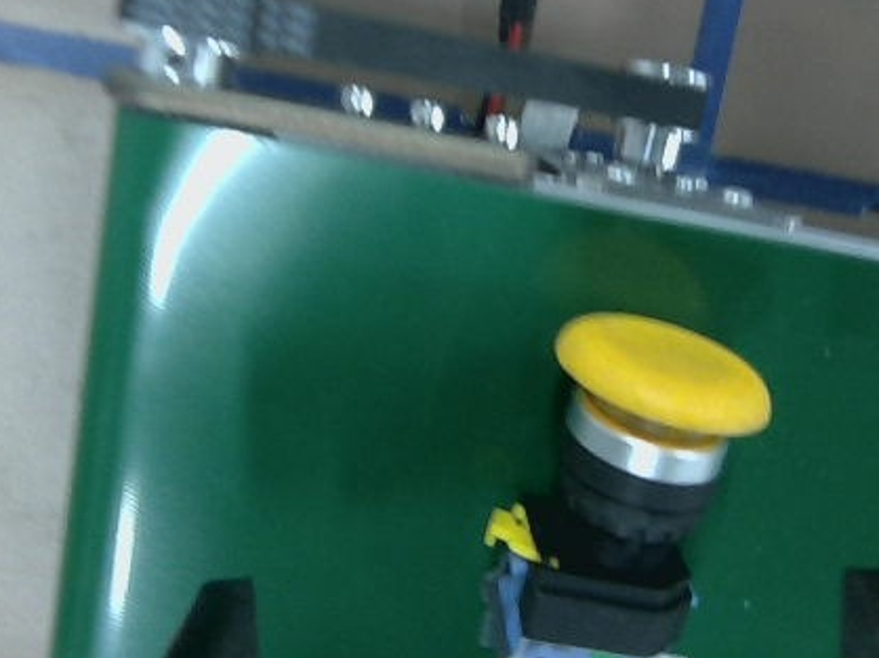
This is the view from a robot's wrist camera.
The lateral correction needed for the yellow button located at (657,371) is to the right.
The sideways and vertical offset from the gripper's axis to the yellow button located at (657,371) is 0.02 meters to the right and 0.03 meters up.
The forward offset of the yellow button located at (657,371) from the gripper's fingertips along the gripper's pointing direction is 0.02 meters.
